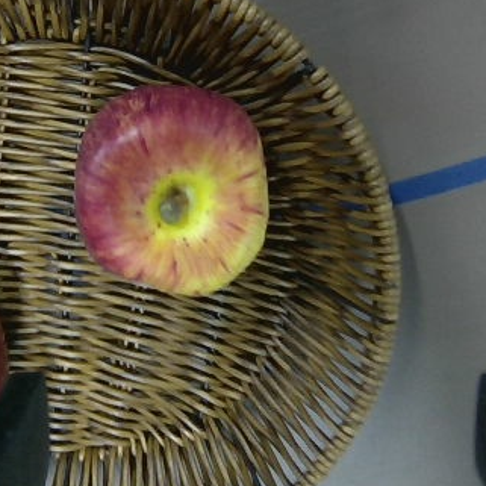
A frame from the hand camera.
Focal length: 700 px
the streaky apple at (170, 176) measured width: 5.9 centimetres
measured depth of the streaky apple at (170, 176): 21.1 centimetres
